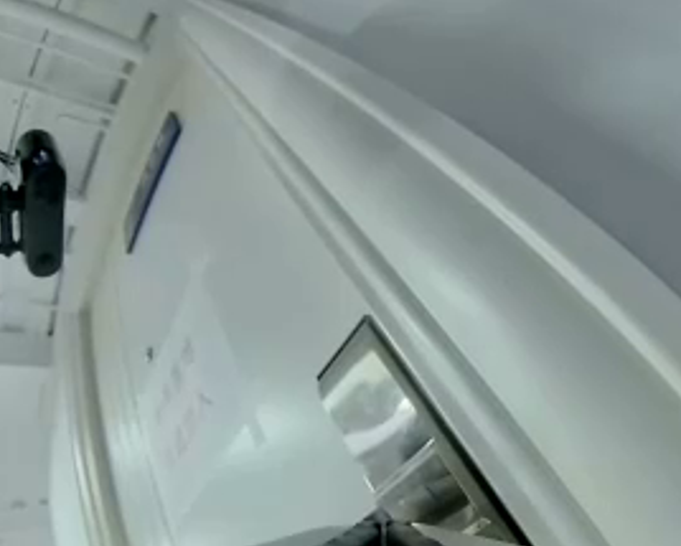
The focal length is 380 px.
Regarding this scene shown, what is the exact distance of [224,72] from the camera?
1.558 feet

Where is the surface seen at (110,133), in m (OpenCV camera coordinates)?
(-0.751, -0.475, 1.168)

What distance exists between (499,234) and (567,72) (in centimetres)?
10.4

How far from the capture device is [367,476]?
0.23 metres

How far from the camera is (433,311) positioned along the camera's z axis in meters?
0.19

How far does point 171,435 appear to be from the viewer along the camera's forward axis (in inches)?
18.85

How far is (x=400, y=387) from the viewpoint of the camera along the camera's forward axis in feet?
0.75

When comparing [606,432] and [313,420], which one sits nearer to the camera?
[606,432]

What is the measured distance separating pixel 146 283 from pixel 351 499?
0.55 m

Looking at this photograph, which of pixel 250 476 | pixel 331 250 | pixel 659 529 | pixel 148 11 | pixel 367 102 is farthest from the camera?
pixel 148 11

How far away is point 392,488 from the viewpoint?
213mm

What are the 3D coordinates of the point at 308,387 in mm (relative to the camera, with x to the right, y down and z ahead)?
(-26, 92, 299)

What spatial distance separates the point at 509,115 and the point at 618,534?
20.8 cm

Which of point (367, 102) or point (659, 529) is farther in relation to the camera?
point (367, 102)

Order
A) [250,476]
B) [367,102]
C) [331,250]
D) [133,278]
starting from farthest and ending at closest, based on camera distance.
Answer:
[133,278], [250,476], [331,250], [367,102]

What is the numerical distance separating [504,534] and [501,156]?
0.612 feet

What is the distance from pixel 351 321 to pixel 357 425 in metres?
0.08

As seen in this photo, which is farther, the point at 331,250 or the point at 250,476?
the point at 250,476

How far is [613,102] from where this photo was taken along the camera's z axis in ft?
0.51

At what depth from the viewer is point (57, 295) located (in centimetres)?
147.9

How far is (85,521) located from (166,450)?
18.04 inches

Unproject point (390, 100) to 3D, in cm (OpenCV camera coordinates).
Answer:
(2.7, -10.1, 21.6)

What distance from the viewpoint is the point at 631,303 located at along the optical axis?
0.11m
